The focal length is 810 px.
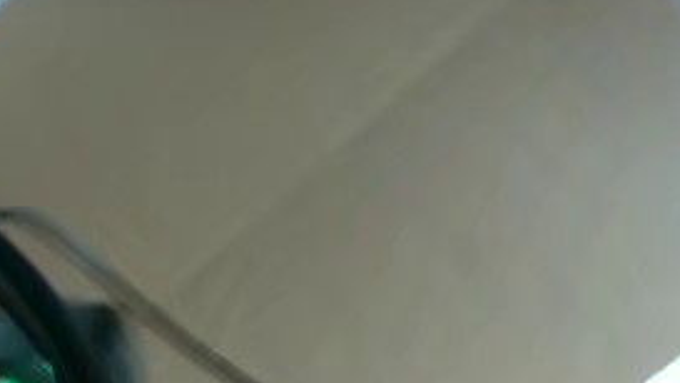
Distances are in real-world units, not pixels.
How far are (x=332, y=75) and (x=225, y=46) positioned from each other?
0.123m

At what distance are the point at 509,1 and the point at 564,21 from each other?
5.5 cm

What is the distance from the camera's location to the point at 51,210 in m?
0.921

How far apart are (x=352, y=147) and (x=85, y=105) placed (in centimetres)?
31.3

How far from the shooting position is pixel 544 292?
85.0 cm

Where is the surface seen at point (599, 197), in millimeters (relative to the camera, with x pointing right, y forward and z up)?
(242, 843, -5)

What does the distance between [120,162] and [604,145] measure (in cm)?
50.4

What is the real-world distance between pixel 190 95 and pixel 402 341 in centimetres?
34.8

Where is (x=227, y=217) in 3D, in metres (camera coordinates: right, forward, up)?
(-0.125, 0.889, -0.029)

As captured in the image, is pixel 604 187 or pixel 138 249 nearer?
pixel 604 187

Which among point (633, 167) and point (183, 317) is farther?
point (183, 317)

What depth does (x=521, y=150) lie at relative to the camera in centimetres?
84.9

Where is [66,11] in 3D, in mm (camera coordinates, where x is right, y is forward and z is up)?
(-319, 903, 212)

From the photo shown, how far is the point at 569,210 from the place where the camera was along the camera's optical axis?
33.31 inches

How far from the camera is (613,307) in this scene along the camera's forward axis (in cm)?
84.4

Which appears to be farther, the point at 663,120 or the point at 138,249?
the point at 138,249

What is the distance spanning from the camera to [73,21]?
0.902 m

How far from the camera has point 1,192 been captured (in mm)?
927

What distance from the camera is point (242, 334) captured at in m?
0.885

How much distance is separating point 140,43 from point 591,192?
495 millimetres

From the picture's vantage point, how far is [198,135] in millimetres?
892
